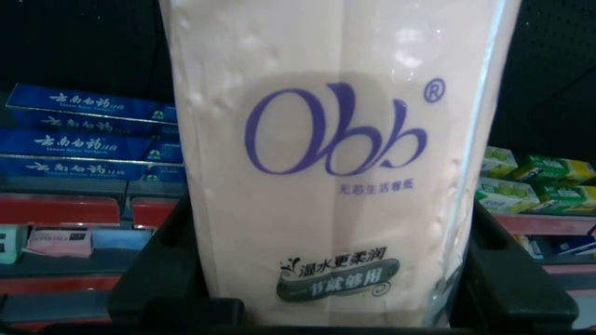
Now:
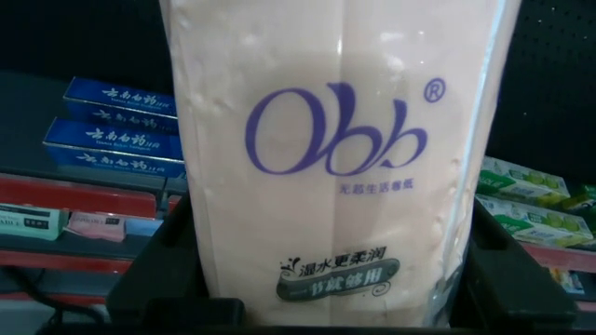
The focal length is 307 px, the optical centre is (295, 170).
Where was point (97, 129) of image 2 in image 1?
[47, 136]
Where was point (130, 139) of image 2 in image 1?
[85, 143]
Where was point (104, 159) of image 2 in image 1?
[58, 166]
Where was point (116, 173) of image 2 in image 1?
[73, 180]
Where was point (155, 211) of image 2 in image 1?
[119, 219]
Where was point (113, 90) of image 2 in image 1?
[61, 95]
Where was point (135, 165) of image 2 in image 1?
[92, 170]
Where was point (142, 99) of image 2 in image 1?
[95, 102]
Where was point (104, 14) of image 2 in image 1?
[46, 18]
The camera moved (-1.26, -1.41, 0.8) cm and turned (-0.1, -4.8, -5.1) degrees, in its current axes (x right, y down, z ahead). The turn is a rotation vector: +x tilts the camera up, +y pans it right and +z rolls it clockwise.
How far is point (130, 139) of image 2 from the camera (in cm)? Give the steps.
Match in image 1: (85, 143)
Lens distortion: small
Corrected for the turn = (85, 143) rotated by (0.1, 4.8, 5.1) degrees = (124, 127)
Shift in y = 127 - 139 = -12 px
Pixels from centre = 127 - 170 = -43 px
Depth = (focal length * move down - pixels from centre * move ahead) / shift = (307 * (-1.41) - (-43) * 0.8) / (-12) = (-432.87 - (-34.4)) / (-12) = -398.47 / (-12) = 33.2 cm
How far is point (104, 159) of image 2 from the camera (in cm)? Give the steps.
Match in image 1: (58, 166)
Lens distortion: small
Corrected for the turn = (58, 166) rotated by (0.1, 4.8, 5.1) degrees = (98, 147)
Shift in y = 147 - 159 = -12 px
Pixels from centre = 147 - 170 = -23 px
Depth = (focal length * move down - pixels from centre * move ahead) / shift = (307 * (-1.41) - (-23) * 0.8) / (-12) = (-432.87 - (-18.4)) / (-12) = -414.47 / (-12) = 34.5 cm
